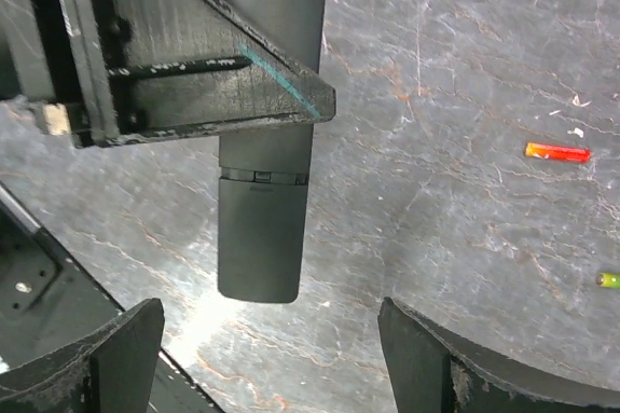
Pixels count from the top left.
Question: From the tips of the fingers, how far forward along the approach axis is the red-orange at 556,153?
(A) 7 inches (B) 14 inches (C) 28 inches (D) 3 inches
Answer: A

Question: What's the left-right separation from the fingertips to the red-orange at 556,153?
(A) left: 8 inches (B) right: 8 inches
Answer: B

